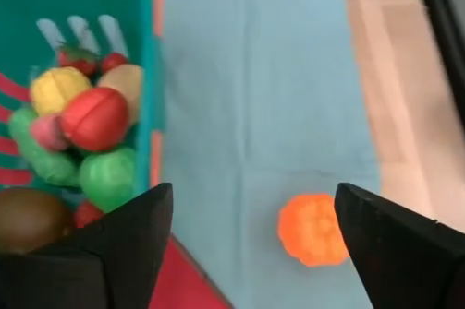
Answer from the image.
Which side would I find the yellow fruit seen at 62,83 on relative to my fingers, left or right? left
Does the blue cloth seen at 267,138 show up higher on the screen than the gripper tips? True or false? true
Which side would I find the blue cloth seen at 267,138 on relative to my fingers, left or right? right
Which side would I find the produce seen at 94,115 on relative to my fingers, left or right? left
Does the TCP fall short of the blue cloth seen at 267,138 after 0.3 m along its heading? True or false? false
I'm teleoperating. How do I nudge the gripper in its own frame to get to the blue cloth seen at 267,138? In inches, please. 1.2 in right, 1.1 in down and 6.1 in forward
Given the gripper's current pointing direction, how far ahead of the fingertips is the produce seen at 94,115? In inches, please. approximately 4.0 in
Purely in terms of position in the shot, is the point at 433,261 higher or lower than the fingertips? lower
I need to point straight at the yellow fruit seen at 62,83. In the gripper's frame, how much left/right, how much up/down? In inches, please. 5.3 in left and 0.9 in up
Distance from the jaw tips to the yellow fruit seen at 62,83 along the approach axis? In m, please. approximately 0.141 m
